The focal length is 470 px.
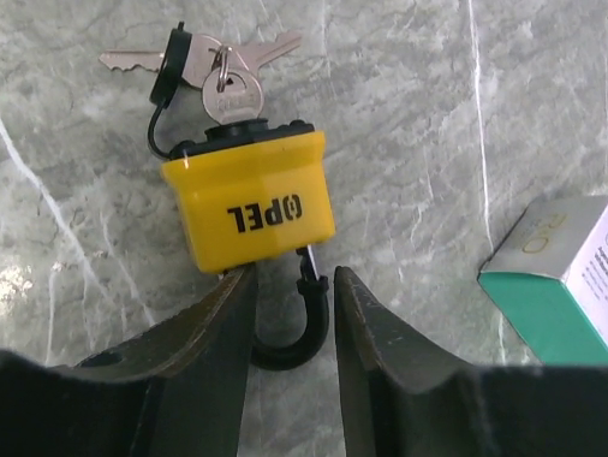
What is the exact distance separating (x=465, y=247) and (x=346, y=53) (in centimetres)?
9.5

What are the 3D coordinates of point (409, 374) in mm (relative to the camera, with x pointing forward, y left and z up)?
(70, -16, -22)

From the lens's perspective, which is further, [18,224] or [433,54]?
[433,54]

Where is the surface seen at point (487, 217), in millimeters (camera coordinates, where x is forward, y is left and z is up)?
(208, -82, 5)

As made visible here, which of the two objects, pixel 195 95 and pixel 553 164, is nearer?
pixel 195 95

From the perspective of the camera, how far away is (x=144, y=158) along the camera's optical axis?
149 millimetres

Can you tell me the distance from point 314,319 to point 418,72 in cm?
11.1

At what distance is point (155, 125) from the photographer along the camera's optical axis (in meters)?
0.150

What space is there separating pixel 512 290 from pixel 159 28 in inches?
6.56

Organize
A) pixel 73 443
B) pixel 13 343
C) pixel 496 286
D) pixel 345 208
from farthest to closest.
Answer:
pixel 496 286 → pixel 345 208 → pixel 13 343 → pixel 73 443

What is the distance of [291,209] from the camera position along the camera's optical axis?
0.462 feet

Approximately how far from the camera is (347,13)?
0.181 m

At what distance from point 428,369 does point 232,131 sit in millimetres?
92

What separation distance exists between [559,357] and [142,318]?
176mm

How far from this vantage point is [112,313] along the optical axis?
14.4cm

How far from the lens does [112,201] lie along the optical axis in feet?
0.475

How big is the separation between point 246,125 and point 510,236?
5.28 inches

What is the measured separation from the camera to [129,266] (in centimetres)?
14.6

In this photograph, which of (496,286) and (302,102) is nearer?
(302,102)

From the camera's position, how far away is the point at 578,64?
0.781 feet

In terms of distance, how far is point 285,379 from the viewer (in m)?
0.167

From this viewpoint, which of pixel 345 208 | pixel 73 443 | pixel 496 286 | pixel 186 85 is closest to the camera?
pixel 73 443

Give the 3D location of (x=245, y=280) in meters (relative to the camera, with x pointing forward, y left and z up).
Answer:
(0.133, 0.016, -0.015)
